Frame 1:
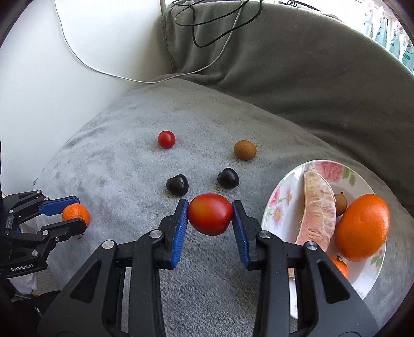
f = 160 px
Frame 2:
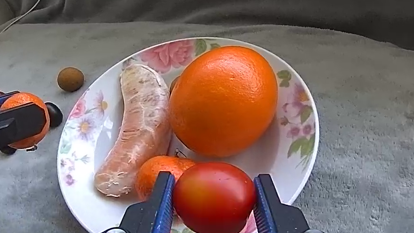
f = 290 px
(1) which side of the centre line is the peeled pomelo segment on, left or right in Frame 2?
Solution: left
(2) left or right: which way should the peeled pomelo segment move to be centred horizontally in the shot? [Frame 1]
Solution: left
